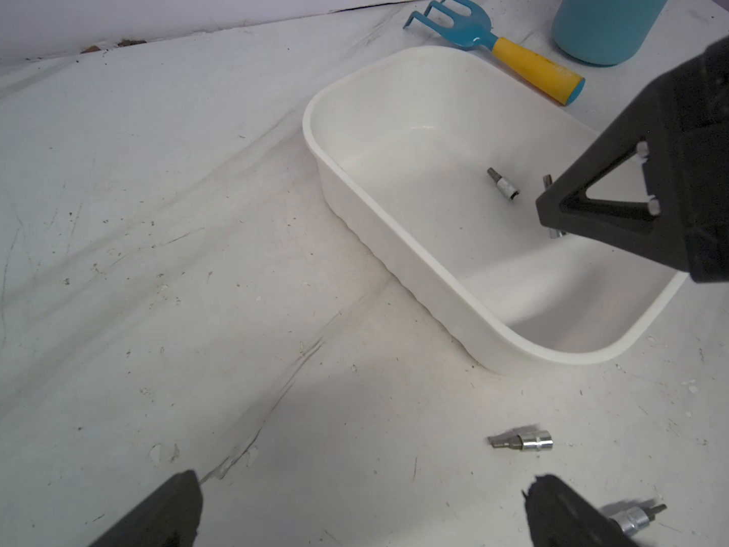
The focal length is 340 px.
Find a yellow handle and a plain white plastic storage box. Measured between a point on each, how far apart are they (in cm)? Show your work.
Yellow handle: pixel (557, 81), depth ≈ 34.5 cm
Plain white plastic storage box: pixel (408, 130), depth ≈ 31.8 cm
Offset in the image plane ≈ 16.4 cm
Depth offset = 34.5 − 31.8 = 2.7 cm
Total distance = √(offset in the image plane² + depth offset²) = √(16.4² + 2.7²) = 16.6 cm
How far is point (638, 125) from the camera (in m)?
0.12
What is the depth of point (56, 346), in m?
0.23
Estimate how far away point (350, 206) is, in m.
0.23
